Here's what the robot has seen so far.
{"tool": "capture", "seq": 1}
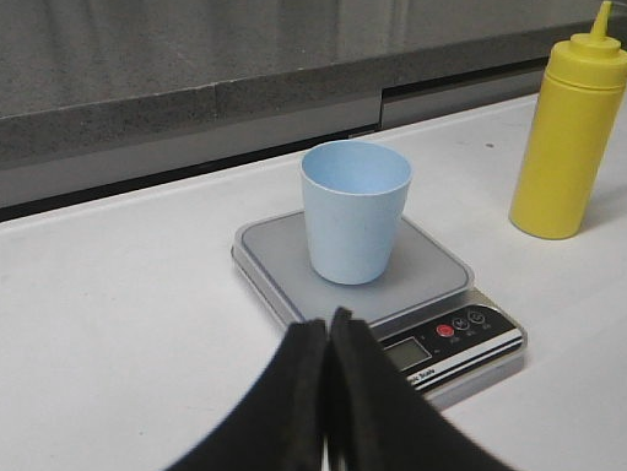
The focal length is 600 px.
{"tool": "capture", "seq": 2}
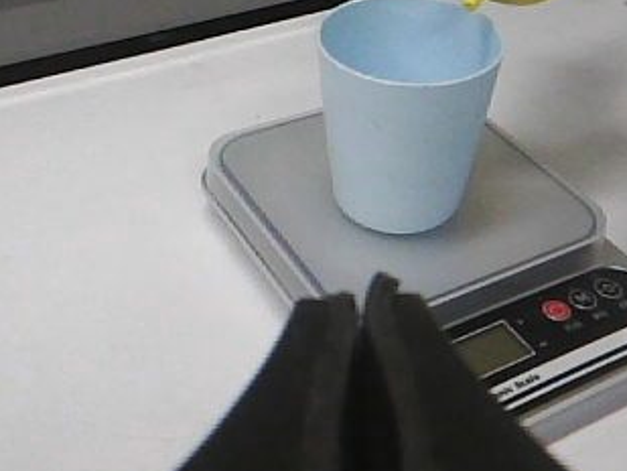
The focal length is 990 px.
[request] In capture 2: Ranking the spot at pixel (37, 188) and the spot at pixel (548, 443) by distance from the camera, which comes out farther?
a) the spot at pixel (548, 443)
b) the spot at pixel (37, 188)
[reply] b
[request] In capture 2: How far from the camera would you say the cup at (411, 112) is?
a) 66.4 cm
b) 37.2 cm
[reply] b
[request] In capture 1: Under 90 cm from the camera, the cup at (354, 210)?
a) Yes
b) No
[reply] a
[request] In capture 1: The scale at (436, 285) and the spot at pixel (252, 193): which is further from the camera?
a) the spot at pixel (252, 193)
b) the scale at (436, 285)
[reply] a
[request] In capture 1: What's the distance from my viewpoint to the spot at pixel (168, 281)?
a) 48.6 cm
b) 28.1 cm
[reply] a
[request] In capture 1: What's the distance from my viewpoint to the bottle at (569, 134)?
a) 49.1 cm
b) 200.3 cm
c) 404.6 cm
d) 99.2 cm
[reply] a
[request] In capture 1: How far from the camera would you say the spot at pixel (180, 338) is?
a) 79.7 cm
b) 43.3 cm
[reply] b
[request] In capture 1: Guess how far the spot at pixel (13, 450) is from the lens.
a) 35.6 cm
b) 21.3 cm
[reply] a
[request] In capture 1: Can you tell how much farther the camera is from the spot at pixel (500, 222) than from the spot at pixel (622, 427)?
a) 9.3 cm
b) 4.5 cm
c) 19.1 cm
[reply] c
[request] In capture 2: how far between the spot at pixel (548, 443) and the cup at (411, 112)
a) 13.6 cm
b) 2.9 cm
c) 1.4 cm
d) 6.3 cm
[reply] a
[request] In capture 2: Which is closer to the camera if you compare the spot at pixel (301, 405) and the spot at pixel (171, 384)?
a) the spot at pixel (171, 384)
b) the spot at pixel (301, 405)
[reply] b
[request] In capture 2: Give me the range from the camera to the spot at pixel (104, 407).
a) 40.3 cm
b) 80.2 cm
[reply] a
